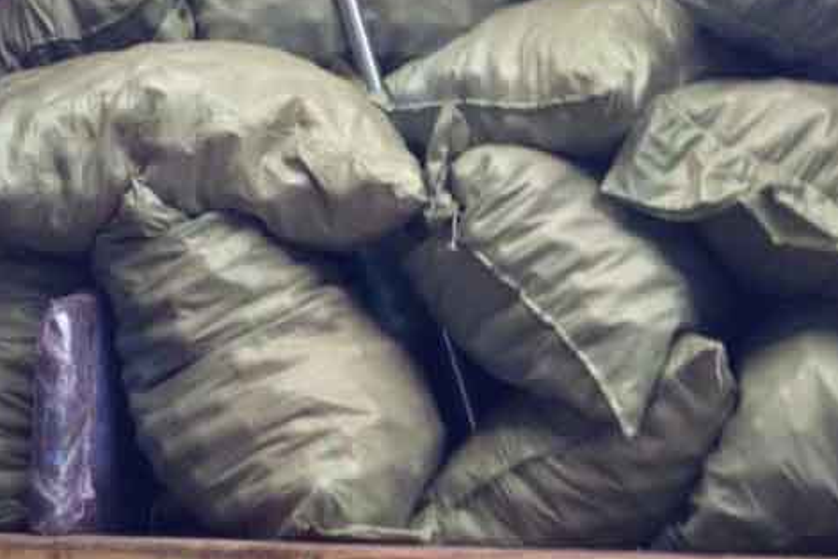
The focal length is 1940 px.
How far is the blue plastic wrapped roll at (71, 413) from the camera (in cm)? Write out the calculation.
Edges: (77, 291), (75, 533)
Actual span ≈ 34.1 cm
Apparent span = √((77 − 75)² + (533 − 291)²) = 242 px
Depth = focal length × actual span / apparent span = 1940 × 34.1 / 242 = 273.4 cm
